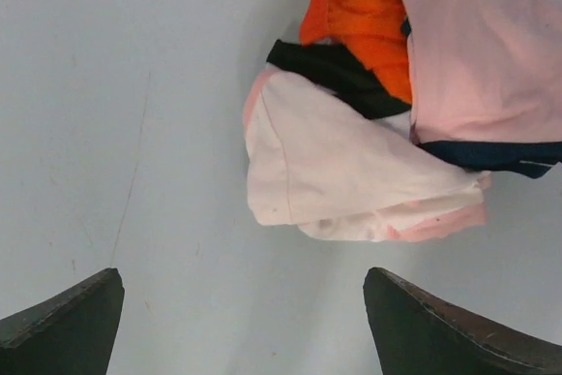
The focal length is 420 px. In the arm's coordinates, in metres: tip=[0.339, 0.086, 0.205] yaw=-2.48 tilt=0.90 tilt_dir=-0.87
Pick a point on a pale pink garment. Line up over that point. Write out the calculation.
Pale pink garment: at (498, 75)
Where the gripper would land: (255, 251)
Error right in the picture ~ 0.157 m
Error up in the picture ~ 0.117 m
Picture right, in the arm's axes = (cos(yaw), sin(yaw)) = (cos(-2.48), sin(-2.48)) = (-0.789, -0.614)
Picture up, in the arm's axes = (-sin(yaw), cos(yaw)) = (0.614, -0.789)
Move = error right * picture right + error up * picture up = 0.157 * (-0.789, -0.614) + 0.117 * (0.614, -0.789) = (-0.052, -0.189) m
Goal = tip + move = (0.339, 0.086) + (-0.052, -0.189) = (0.287, -0.103) m
Distance to move = sqrt((-0.052)**2 + (-0.189)**2) = 0.196 m
Already lined up (within 0.02 m)? 0.196 >= 0.02, so no
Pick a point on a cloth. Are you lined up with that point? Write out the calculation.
Cloth: at (341, 179)
Where the gripper would land: (255, 251)
Error right in the picture ~ 0.064 m
Error up in the picture ~ 0.054 m
Picture right, in the arm's axes = (cos(yaw), sin(yaw)) = (cos(-2.48), sin(-2.48)) = (-0.789, -0.614)
Picture up, in the arm's axes = (-sin(yaw), cos(yaw)) = (0.614, -0.789)
Move = error right * picture right + error up * picture up = 0.064 * (-0.789, -0.614) + 0.054 * (0.614, -0.789) = (-0.017, -0.082) m
Goal = tip + move = (0.339, 0.086) + (-0.017, -0.082) = (0.322, 0.004) m
Distance to move = sqrt((-0.017)**2 + (-0.082)**2) = 0.084 m
Lined up (within 0.02 m)? 0.084 >= 0.02, so no
